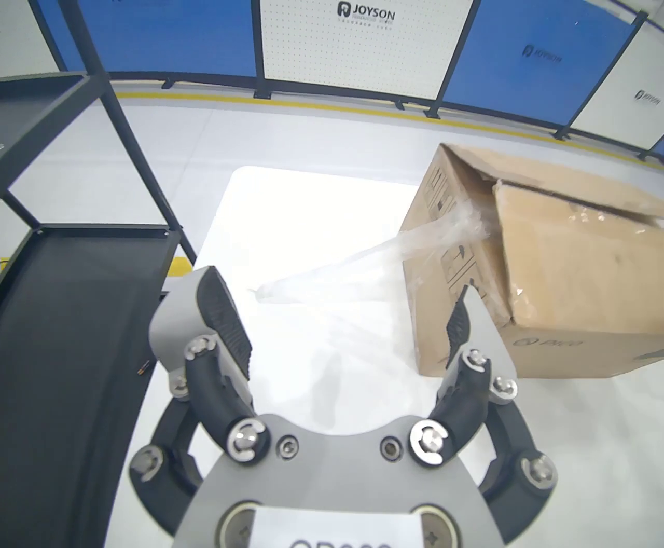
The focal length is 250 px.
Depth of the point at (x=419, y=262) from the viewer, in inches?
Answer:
~12.7 in.
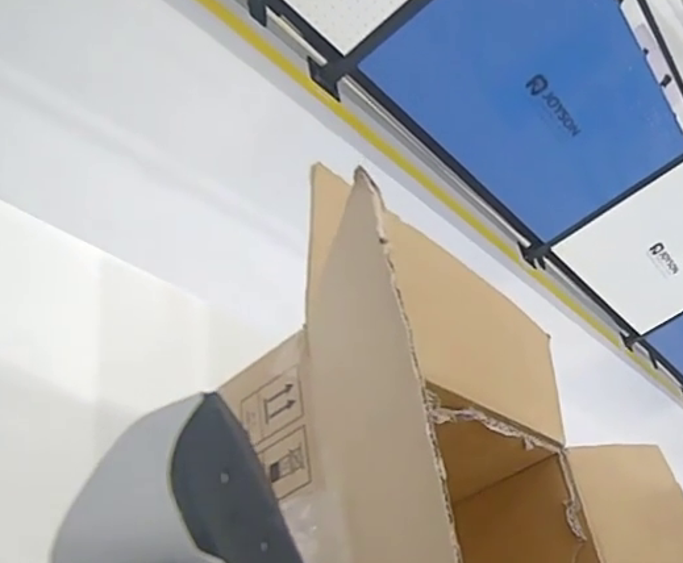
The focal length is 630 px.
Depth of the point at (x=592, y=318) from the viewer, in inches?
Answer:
~144.1 in.
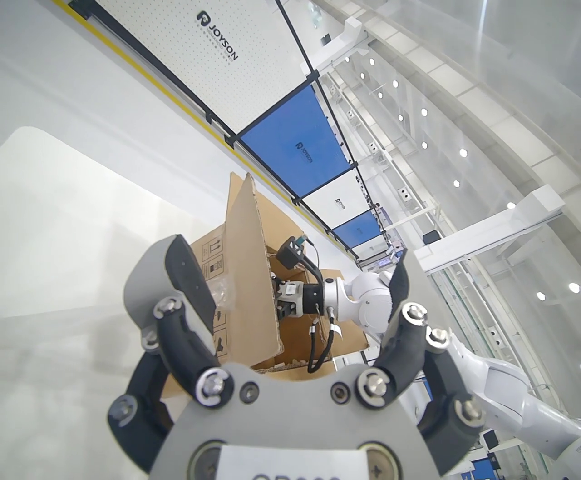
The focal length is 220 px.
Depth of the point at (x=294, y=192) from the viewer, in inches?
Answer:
~129.8 in.
